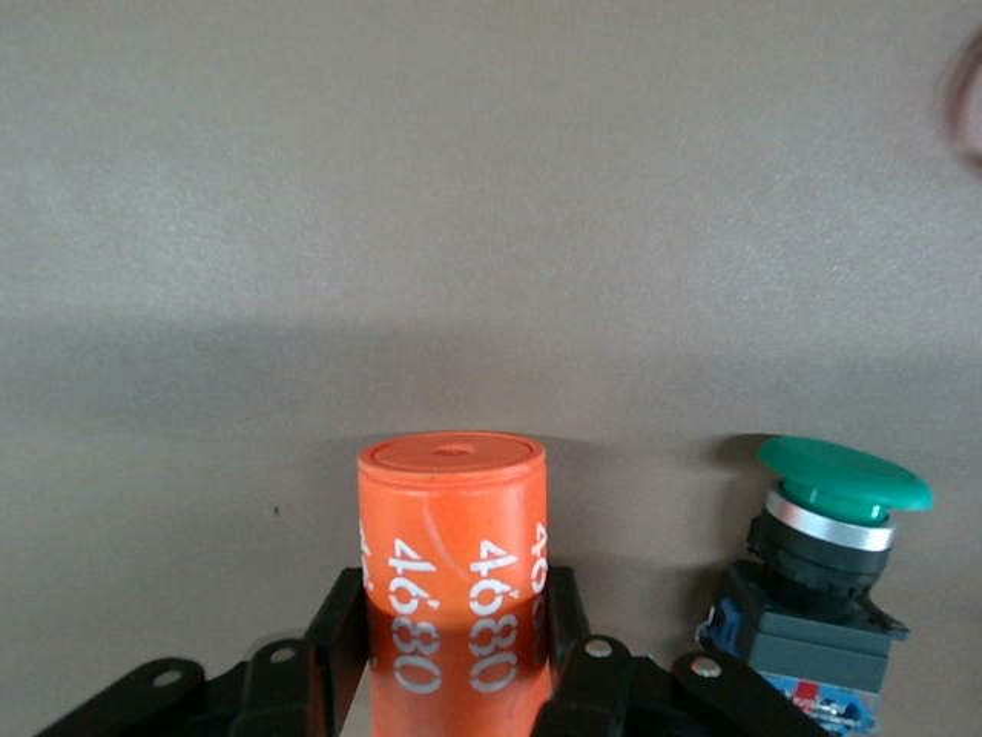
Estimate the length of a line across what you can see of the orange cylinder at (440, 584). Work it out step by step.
Physical span ~ 4.2 cm
Opposite edges: (366, 586), (545, 582)
Apparent span = sqrt((545 - 366)**2 + (586 - 582)**2) = 179 px
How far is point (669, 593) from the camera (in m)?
0.17
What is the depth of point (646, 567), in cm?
16.9
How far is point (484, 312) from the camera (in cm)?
16.4
